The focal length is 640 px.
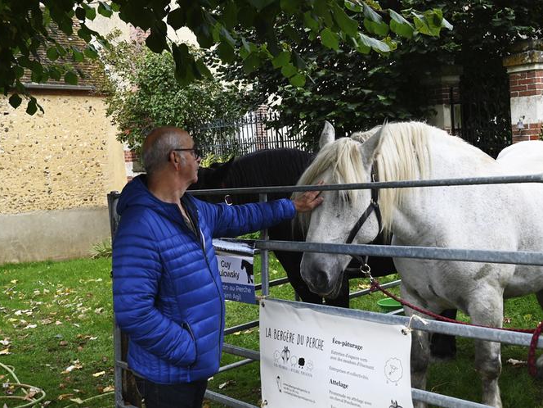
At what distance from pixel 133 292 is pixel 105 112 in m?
13.6

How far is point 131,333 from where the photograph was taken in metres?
2.71

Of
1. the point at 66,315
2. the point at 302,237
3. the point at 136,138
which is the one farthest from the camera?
the point at 136,138

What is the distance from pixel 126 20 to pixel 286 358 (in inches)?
72.1

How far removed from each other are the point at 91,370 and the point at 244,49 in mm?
3739

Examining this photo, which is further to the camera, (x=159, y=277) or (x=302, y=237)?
(x=302, y=237)

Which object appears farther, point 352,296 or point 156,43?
point 352,296

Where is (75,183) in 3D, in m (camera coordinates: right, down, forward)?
(-4.61, -0.49, 15.19)

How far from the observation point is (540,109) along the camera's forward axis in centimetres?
890

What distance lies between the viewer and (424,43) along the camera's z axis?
8814mm

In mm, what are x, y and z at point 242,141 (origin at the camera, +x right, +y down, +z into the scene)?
(-609, -1314, 13482)

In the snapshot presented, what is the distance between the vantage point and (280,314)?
10.6 feet

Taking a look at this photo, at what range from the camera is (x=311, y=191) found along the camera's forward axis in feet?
10.6

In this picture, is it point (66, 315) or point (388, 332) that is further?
point (66, 315)

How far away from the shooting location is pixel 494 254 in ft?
7.37

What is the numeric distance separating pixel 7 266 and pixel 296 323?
12.1 m

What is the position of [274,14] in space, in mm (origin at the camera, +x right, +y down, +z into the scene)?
(13, -878, 2973)

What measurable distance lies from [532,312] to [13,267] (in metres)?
10.8

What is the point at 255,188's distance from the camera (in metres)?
3.43

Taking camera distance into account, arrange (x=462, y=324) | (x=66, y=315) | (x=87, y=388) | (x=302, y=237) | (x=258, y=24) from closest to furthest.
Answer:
(x=462, y=324)
(x=258, y=24)
(x=302, y=237)
(x=87, y=388)
(x=66, y=315)

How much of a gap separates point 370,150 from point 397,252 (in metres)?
0.91

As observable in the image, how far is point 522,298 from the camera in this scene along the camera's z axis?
704cm

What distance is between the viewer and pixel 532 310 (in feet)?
21.6
